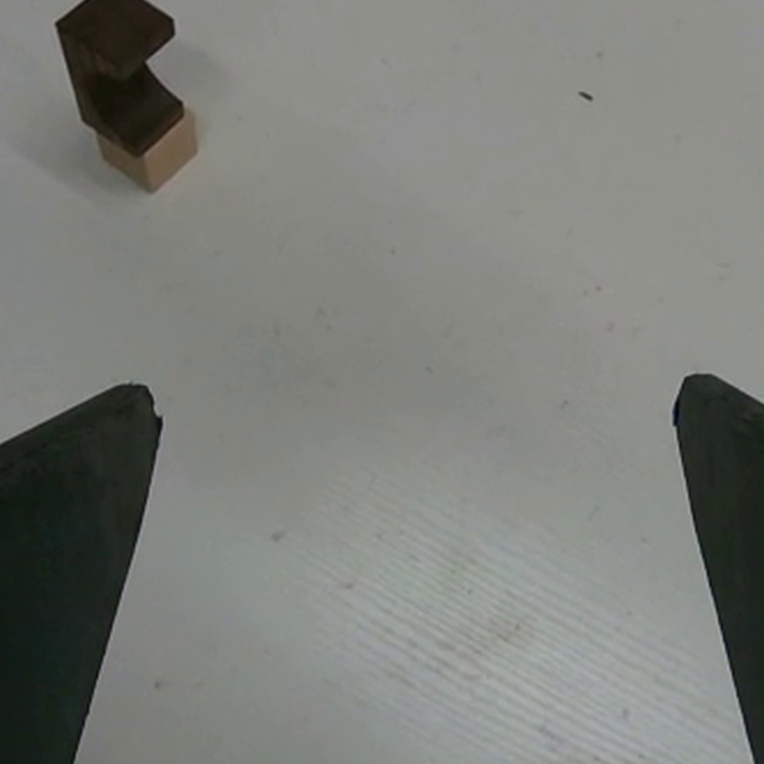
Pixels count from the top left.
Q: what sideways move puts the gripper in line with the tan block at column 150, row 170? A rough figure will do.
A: 12 cm left
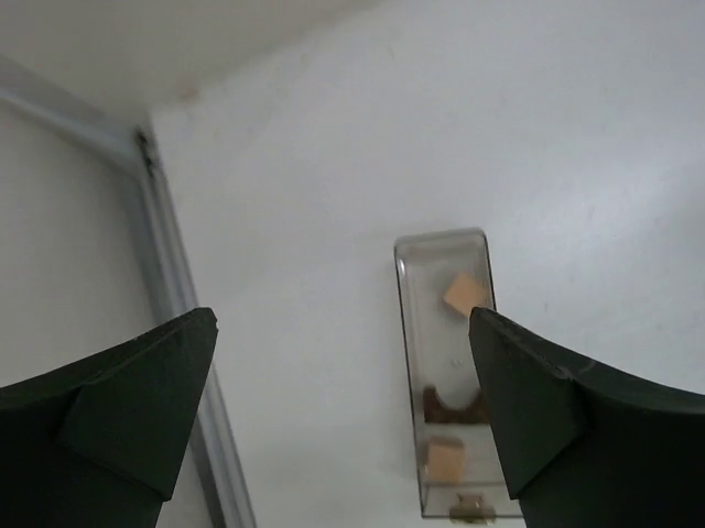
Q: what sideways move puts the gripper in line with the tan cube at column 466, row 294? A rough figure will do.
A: 11 cm right
